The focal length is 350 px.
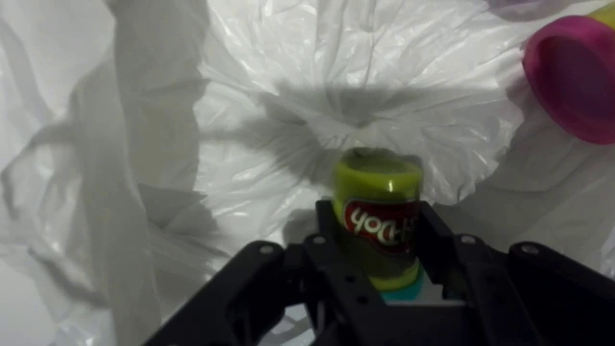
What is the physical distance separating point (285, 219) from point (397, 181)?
0.242ft

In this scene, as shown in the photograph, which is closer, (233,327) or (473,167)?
(233,327)

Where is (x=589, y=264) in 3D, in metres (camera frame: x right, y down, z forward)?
(0.120, 0.038, 0.151)

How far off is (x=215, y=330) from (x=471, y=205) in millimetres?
145

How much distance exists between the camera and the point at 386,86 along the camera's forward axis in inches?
6.35

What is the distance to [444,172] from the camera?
6.80 inches

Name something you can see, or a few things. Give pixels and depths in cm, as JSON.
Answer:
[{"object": "green cup", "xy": [380, 184], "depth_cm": 13.9}]

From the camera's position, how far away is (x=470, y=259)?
11.1 centimetres

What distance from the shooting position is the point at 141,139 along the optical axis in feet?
0.58

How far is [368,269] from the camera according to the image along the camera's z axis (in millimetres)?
146

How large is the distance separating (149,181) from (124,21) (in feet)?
0.25

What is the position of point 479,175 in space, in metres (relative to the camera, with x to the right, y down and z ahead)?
(0.082, 0.000, 0.168)

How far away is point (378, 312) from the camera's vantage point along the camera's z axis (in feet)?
0.27

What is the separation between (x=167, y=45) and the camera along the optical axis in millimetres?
162

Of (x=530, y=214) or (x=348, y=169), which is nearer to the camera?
(x=348, y=169)

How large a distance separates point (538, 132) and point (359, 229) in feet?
0.31

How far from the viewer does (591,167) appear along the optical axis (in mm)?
156

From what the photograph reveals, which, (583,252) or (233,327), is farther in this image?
(583,252)
